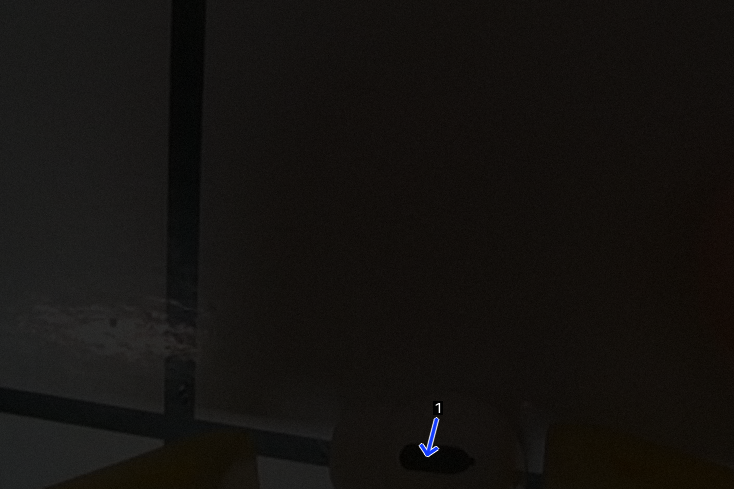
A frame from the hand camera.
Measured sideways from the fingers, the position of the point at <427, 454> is 0.3 cm to the right.
